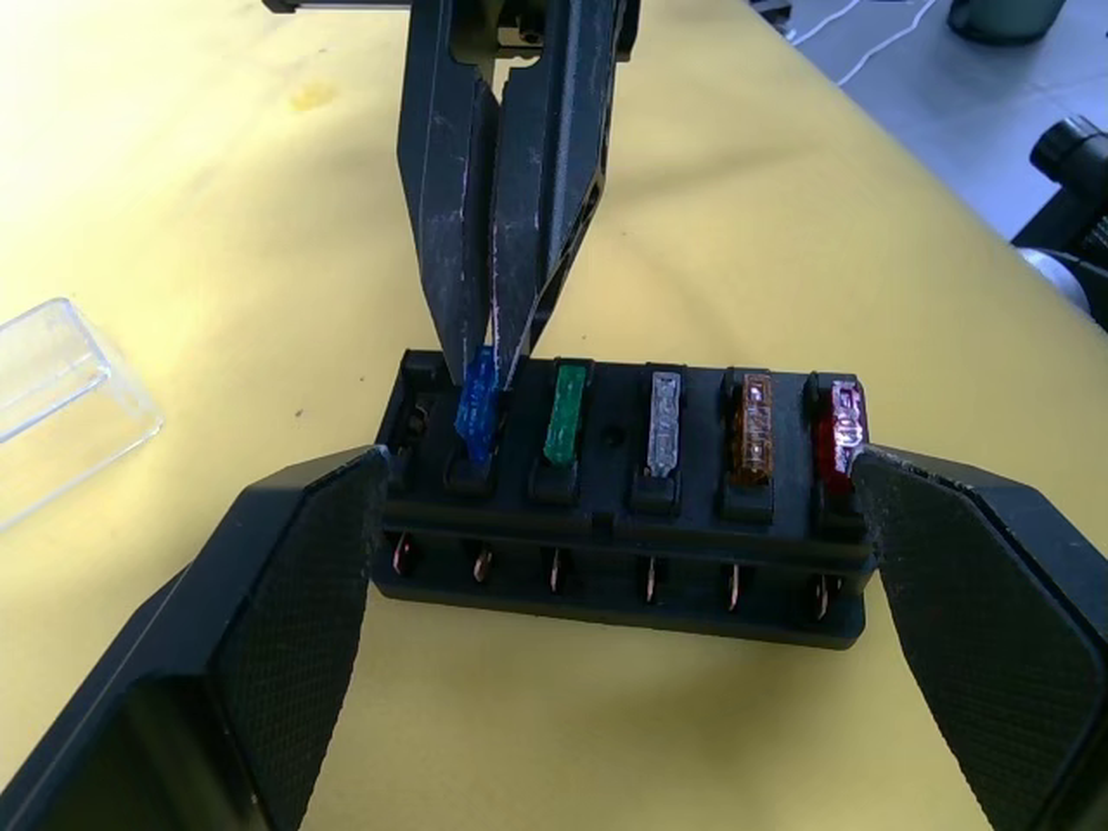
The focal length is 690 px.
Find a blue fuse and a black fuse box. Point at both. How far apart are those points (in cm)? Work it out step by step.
Blue fuse: pixel (473, 407), depth ≈ 11.8 cm
Black fuse box: pixel (624, 541), depth ≈ 11.7 cm
Offset across the image ≈ 3.4 cm
Depth offset = 11.8 - 11.7 = 0.1 cm
Total distance = √(offset across the image² + depth offset²) = √(3.4² + 0.1²) = 3.4 cm
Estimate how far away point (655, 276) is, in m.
0.186
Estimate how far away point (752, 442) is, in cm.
11.3
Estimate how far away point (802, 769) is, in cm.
11.4
